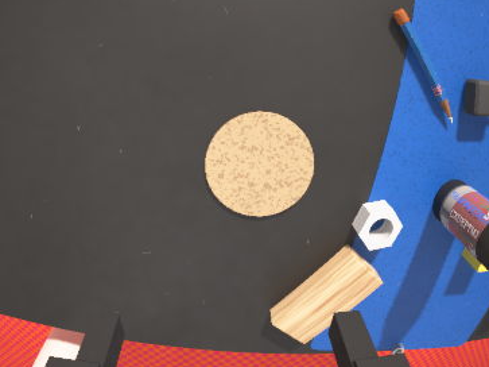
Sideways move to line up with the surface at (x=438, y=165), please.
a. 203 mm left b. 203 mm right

b

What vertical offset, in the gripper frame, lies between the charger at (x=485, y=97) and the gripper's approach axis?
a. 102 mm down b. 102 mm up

b

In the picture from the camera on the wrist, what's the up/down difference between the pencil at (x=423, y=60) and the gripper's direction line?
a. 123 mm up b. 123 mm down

a

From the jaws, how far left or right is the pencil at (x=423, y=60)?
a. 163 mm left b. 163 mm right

b

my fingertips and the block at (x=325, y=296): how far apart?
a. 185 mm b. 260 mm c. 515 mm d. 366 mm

a

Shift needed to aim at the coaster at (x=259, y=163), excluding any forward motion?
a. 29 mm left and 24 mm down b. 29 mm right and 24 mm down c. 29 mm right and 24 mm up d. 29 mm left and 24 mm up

c

